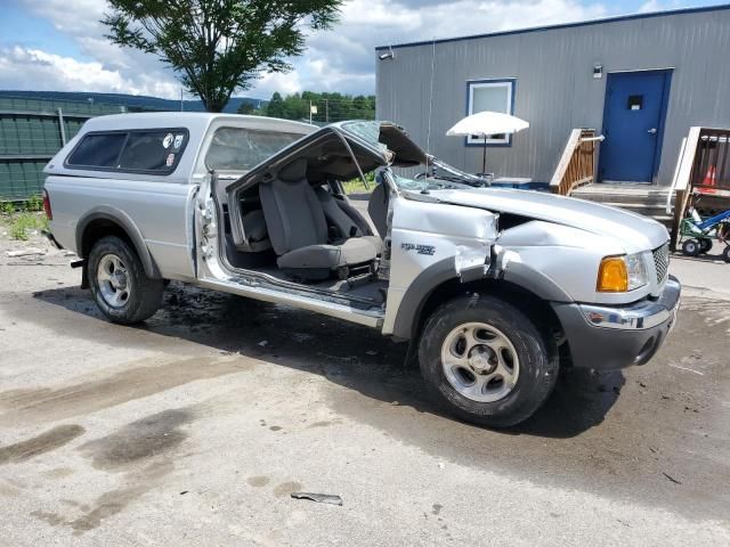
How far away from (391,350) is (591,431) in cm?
189

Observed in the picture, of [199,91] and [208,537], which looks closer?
[208,537]

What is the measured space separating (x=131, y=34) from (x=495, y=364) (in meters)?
15.3

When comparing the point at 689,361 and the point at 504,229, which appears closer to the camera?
the point at 504,229

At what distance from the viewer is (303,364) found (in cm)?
473

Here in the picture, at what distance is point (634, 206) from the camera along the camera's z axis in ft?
37.1

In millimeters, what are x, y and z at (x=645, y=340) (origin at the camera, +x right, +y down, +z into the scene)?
(1547, 369, 3281)

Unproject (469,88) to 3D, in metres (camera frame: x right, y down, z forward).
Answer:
(2.56, -4.54, 14.55)

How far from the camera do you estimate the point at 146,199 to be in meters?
5.07

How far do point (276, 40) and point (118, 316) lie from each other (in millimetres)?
11902

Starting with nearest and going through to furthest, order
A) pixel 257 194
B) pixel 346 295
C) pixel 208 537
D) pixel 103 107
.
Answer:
pixel 208 537, pixel 346 295, pixel 257 194, pixel 103 107

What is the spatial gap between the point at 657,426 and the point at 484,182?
7.28 ft

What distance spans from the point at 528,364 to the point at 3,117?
12.9 meters

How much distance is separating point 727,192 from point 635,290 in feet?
29.1

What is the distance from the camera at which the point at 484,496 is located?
293 centimetres

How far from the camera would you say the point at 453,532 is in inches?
104

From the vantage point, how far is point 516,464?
10.7ft

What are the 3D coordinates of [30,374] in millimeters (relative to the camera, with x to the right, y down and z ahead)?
(-2492, 751, 4422)

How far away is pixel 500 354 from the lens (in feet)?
11.7

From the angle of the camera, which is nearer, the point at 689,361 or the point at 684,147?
the point at 689,361

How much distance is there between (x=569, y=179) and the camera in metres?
11.6

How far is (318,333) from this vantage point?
5.55 meters

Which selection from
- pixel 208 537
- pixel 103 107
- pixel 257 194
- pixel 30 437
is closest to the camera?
pixel 208 537
